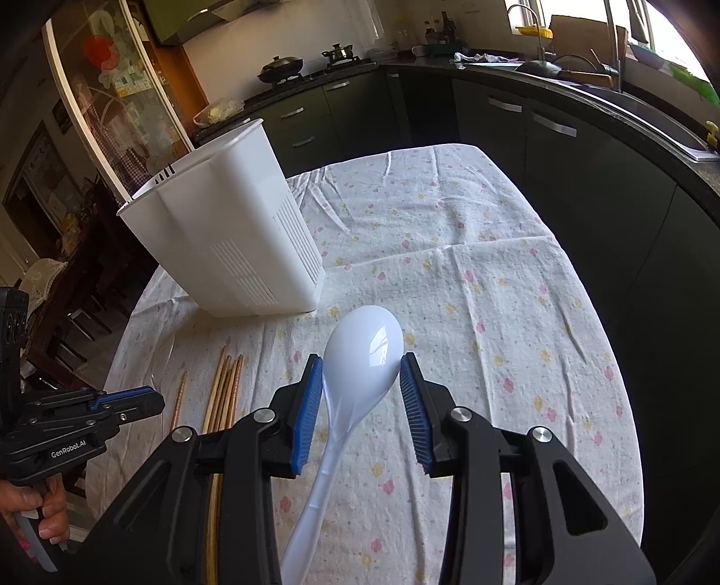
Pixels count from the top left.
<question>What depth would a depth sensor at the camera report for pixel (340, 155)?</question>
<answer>Approx. 172.7cm</answer>
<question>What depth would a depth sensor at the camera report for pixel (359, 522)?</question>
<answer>Approx. 12.9cm</answer>
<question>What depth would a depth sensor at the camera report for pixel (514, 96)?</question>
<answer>Approx. 45.6cm</answer>
